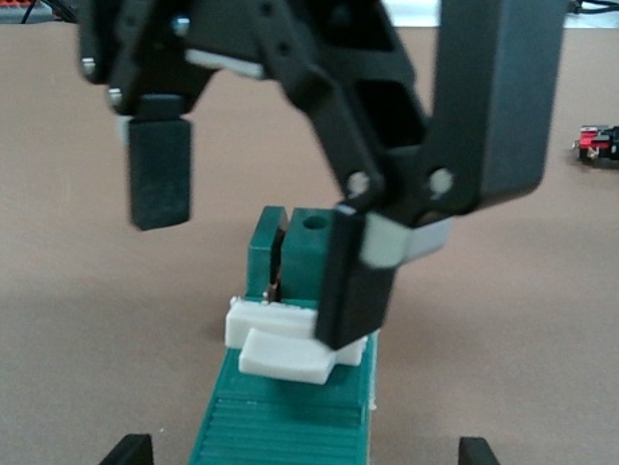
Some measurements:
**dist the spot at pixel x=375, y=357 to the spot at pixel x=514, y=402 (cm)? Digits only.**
5.2

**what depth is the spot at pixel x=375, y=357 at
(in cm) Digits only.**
15.8

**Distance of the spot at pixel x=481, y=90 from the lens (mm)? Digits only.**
94

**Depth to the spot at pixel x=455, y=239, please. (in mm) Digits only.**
250

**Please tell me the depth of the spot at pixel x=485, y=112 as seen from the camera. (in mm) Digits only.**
94

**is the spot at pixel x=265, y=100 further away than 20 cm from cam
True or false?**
True

